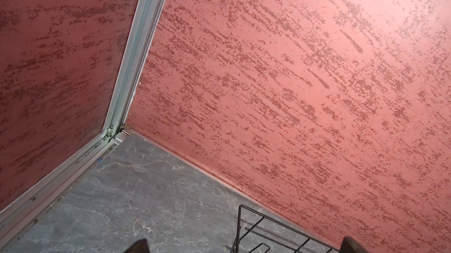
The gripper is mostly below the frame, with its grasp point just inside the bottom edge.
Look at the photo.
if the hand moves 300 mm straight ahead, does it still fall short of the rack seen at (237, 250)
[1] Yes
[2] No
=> [2]
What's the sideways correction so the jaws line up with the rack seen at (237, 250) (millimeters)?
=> left: 13 mm
